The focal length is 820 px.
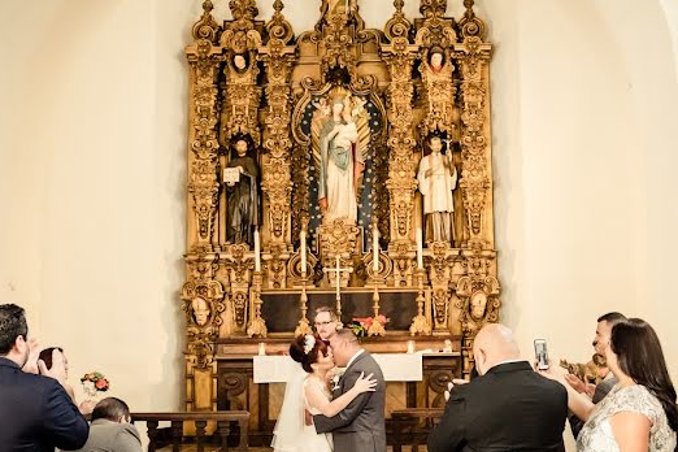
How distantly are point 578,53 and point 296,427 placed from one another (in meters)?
7.14

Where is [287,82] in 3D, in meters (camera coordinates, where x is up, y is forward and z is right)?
(1.85, 10.82, -0.65)

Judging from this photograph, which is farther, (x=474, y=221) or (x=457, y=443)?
(x=474, y=221)

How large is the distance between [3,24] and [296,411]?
5.59m

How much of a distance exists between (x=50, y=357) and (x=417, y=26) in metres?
7.72

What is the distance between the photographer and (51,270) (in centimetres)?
1050

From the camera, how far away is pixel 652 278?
812cm

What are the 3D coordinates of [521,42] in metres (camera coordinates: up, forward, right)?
(2.37, 10.57, 2.36)

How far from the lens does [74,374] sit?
10.2 metres

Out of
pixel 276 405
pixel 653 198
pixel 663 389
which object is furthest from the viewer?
pixel 276 405

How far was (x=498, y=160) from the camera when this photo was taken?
10.6 metres

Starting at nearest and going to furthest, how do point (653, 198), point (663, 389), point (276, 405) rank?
point (663, 389), point (653, 198), point (276, 405)

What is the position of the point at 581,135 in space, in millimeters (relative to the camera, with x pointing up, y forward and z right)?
(1153, 10295, 3088)

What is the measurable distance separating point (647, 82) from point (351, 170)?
394 centimetres

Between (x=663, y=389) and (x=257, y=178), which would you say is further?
(x=257, y=178)

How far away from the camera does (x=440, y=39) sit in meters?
10.5

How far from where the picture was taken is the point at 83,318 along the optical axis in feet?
34.2

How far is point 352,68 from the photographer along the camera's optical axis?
10.8 m

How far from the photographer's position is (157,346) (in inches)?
408

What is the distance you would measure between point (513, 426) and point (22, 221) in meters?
8.10

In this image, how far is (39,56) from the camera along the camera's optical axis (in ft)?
33.0

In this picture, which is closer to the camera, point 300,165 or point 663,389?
point 663,389

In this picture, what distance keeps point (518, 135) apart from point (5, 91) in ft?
19.5
